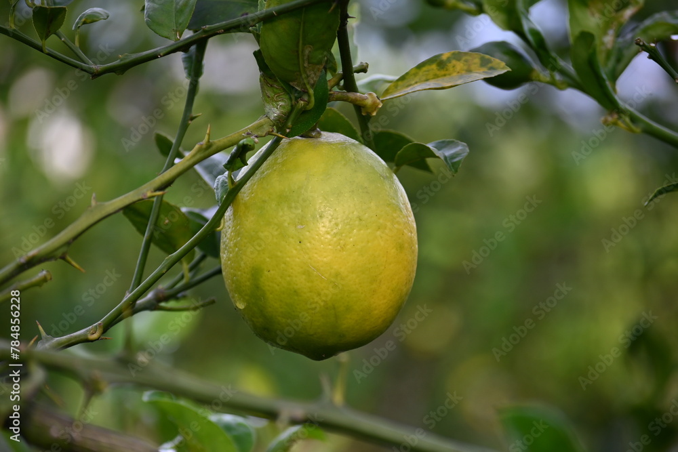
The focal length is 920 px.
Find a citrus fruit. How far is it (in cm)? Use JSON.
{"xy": [318, 246], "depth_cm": 33.7}
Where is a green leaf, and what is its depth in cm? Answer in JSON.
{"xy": [445, 73], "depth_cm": 34.3}
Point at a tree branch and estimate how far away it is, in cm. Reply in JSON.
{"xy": [170, 158], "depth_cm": 34.4}
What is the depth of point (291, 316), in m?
0.343
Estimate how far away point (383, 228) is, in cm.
34.5
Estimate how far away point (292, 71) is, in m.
0.323
